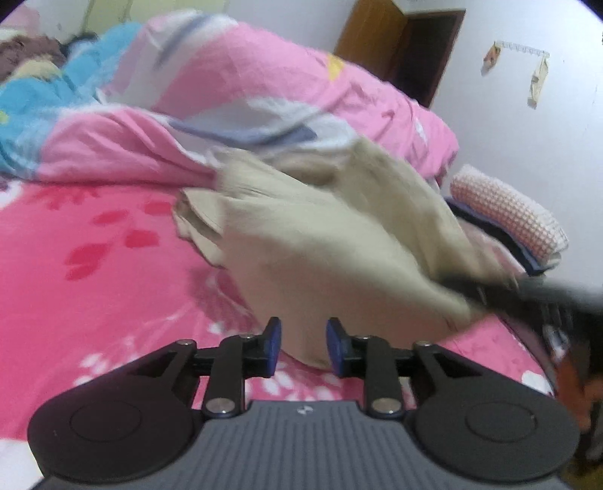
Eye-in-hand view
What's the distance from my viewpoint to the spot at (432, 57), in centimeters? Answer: 195.7 centimeters
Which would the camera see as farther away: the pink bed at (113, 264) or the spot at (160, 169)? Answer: the spot at (160, 169)
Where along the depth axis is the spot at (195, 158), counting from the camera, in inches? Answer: 16.0 inches
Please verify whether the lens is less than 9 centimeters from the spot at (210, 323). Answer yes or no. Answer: no
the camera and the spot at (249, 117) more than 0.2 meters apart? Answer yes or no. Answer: yes
